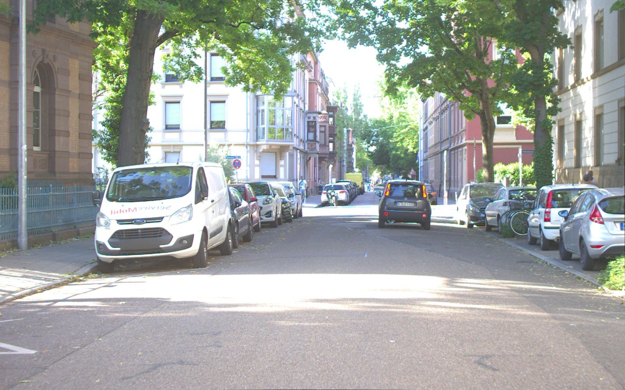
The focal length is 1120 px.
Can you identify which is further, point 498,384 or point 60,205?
point 60,205

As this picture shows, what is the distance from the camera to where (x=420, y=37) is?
141 ft

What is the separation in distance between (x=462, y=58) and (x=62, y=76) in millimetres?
14632

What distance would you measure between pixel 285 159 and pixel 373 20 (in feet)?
103

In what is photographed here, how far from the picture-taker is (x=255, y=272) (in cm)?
1863

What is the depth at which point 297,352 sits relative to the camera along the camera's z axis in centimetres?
981

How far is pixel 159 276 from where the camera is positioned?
1825 centimetres

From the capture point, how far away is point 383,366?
29.4 feet

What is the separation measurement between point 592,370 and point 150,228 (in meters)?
11.6

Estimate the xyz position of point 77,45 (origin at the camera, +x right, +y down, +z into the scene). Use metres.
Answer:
(-8.47, -5.28, 40.59)

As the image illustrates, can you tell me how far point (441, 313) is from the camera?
12.7 metres

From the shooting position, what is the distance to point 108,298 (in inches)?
593

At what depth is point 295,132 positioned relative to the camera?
75.2 metres

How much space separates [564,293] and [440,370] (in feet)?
23.9

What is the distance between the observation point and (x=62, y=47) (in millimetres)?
39453

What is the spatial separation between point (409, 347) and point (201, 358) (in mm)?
1902

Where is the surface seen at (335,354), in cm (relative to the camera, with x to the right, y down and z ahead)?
(21, 140, 961)

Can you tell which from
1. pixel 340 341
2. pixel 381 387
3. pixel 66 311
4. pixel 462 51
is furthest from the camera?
pixel 462 51

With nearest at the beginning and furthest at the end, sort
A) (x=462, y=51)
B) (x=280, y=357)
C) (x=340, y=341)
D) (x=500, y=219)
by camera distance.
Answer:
(x=280, y=357) → (x=340, y=341) → (x=500, y=219) → (x=462, y=51)

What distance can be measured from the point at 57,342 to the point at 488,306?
5.38 m

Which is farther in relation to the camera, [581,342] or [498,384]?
[581,342]

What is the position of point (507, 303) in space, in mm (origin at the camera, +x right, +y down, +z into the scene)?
(2462, 1394, 13956)

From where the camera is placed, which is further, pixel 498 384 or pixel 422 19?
pixel 422 19
